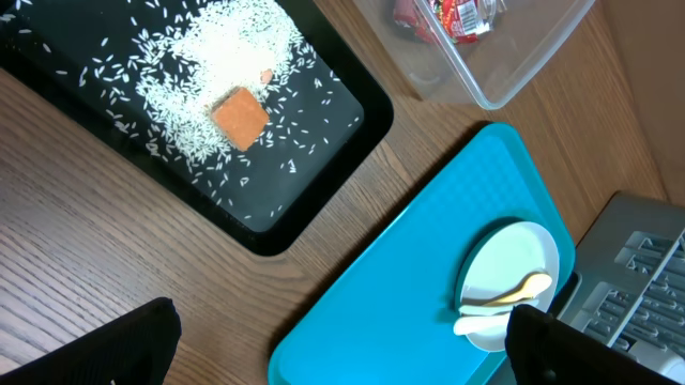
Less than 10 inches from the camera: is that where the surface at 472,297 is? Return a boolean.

False

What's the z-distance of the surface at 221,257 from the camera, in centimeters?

32.4 centimeters.

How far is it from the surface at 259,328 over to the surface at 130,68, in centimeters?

26.2 centimeters.

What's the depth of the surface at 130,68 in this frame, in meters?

0.266 meters.

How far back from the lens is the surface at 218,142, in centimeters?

30.3 centimeters.

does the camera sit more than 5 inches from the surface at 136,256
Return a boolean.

True

